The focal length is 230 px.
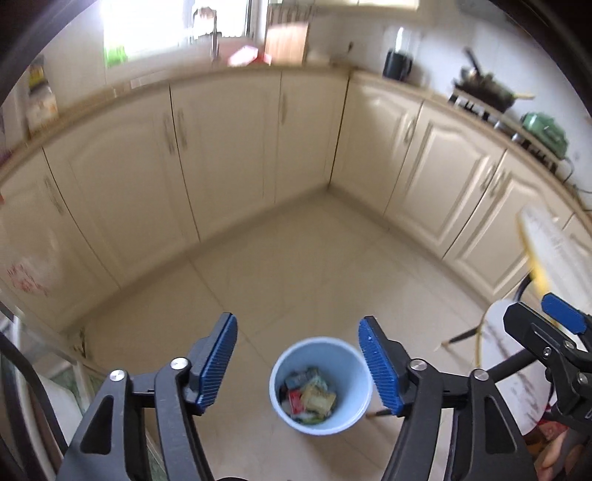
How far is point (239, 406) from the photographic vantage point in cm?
66.0

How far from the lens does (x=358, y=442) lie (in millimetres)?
599

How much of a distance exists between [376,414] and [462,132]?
3.799 ft

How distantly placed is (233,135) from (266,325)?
2.311 feet

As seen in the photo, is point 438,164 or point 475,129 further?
point 438,164

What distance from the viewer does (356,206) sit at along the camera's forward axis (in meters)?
1.419

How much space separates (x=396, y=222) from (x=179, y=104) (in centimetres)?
119.7

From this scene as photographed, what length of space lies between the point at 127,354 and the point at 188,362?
0.910 metres

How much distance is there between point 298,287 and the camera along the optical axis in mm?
1026

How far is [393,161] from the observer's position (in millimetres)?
1057

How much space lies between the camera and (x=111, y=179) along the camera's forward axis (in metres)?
0.498

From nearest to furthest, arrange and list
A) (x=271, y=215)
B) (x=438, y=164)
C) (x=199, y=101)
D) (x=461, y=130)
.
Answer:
(x=199, y=101) < (x=461, y=130) < (x=438, y=164) < (x=271, y=215)

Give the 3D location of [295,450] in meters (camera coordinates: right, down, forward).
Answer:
(0.006, 0.599, 0.577)

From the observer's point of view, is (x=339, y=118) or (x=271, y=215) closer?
(x=339, y=118)

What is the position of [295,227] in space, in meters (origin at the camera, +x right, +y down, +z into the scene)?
(0.012, -0.184, 1.259)

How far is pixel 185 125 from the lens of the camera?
22.29 inches

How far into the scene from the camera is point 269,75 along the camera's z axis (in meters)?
0.625

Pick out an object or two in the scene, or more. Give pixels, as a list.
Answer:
- kettle [398, 67]
- light blue trash bin [344, 418]
